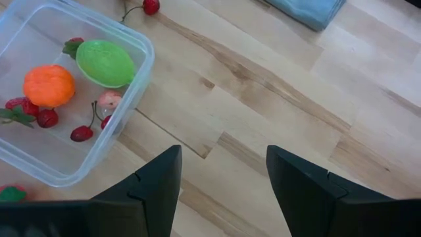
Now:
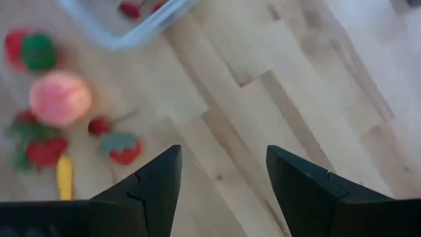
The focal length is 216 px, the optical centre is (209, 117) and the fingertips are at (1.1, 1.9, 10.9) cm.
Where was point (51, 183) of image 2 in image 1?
out of view
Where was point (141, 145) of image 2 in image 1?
out of view
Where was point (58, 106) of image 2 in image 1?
out of view
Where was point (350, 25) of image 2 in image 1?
[275, 68]
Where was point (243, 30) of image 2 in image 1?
[186, 108]
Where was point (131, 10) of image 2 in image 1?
[82, 135]
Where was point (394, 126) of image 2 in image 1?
[352, 134]
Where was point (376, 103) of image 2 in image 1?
[327, 120]
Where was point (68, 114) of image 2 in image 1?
out of view
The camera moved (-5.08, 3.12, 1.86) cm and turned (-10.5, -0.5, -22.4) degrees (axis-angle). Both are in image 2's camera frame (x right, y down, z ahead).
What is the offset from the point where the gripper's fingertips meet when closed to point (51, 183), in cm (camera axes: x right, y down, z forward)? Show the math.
Same point in image 1: out of view, so can't triangulate
Estimated depth ~ 24.0 cm
Right of the camera ~ -17.8 cm
Down from the camera ~ 7.4 cm
Offset = (right, down, depth) - fingertips = (-17.8, 7.4, 24.0) - (1.1, 1.9, 10.9) = (-18.9, 5.5, 13.1) cm
Between the fingers? no
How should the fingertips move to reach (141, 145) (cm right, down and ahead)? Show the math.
Same point in image 1: out of view, so can't triangulate
Estimated depth ~ 24.6 cm
Right of the camera = (x - centre x) * depth / focal length = (141 - 209) * 24.6 / 216 = -7.7 cm
Down from the camera = (y - centre y) * depth / focal length = (145 - 117) * 24.6 / 216 = 3.2 cm
Offset = (right, down, depth) - fingertips = (-7.7, 3.2, 24.6) - (1.1, 1.9, 10.9) = (-8.8, 1.3, 13.7) cm
Between the fingers? no
